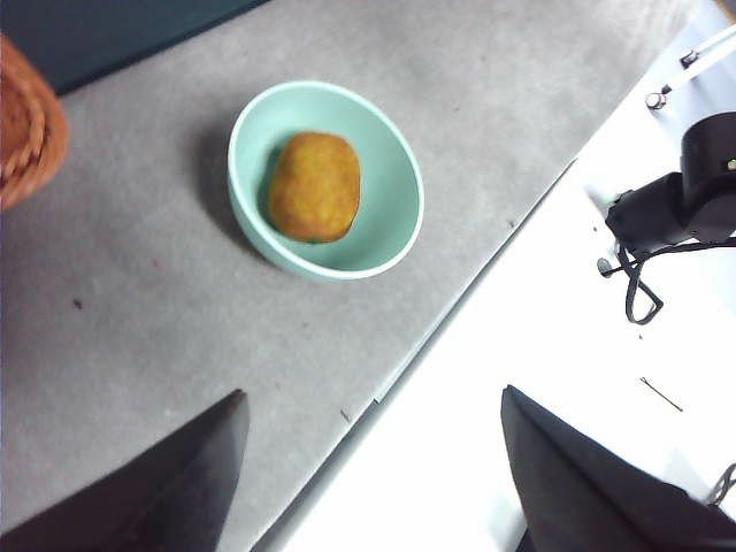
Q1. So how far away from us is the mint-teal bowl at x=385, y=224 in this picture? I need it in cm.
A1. 33.5 centimeters

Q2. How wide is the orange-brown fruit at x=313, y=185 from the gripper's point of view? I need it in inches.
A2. 2.2 inches

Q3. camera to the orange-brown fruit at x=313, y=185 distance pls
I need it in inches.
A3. 11.9 inches

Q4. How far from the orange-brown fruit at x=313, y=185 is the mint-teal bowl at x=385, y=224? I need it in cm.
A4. 5.7 centimeters

